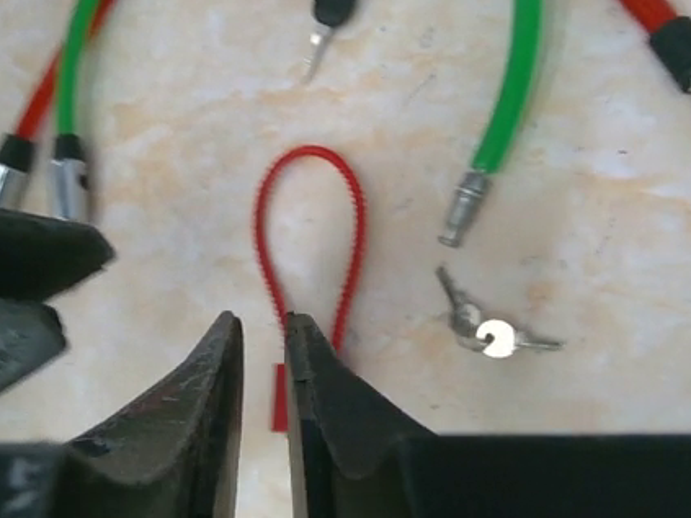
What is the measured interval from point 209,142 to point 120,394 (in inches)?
5.89

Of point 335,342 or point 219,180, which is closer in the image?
point 335,342

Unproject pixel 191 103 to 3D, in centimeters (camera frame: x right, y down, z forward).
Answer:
(-8.9, -9.0, 36.2)

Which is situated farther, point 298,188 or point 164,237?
point 164,237

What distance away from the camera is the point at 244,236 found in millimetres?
331

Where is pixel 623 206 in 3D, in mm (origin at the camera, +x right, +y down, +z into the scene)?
(107, -20, 257)

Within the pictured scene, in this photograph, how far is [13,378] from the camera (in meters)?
0.14

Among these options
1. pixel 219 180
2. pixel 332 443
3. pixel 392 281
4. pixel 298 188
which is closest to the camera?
pixel 332 443

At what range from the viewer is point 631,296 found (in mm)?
251

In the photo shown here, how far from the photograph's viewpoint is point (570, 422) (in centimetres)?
25.2

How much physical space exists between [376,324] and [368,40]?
0.463 feet

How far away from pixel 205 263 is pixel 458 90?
6.14 inches

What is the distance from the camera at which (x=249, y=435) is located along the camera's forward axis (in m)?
0.31

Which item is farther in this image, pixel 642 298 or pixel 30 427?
pixel 30 427

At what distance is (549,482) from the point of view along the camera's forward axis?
0.04 meters

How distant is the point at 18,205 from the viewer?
1.364 feet

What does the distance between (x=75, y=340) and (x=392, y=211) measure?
0.21 m

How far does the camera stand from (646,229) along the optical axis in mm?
252

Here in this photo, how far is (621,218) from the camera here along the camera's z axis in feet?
0.84

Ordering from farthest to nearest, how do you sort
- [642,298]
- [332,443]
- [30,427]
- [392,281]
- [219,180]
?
[30,427]
[219,180]
[392,281]
[642,298]
[332,443]

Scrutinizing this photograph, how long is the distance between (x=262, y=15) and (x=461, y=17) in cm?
11.5

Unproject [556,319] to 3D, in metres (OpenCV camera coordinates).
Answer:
(0.082, 0.023, 0.261)

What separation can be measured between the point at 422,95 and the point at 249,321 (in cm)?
13.8
